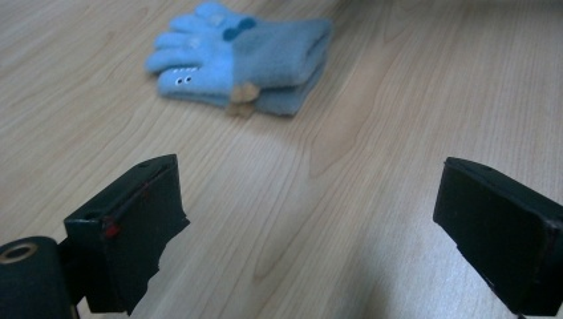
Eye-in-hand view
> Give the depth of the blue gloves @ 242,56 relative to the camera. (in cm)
17.9 centimetres
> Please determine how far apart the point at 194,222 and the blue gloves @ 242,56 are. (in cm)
10.3 centimetres
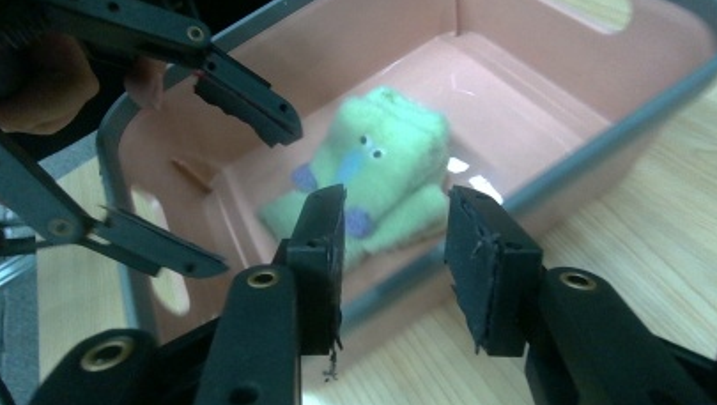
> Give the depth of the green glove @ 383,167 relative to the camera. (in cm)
19.4 centimetres
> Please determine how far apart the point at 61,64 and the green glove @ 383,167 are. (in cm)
14.1 centimetres
